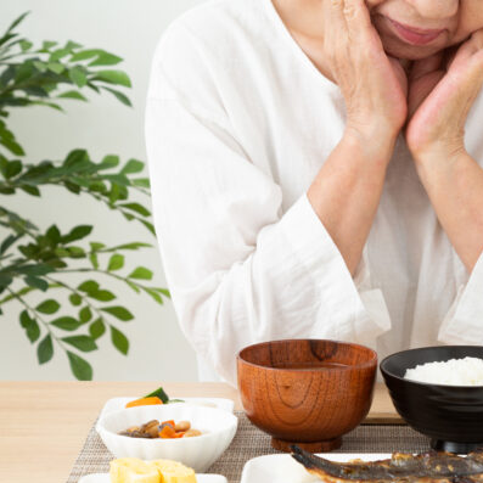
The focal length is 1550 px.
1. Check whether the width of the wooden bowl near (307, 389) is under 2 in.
no
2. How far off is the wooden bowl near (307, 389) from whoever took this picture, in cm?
approx. 110.5 cm
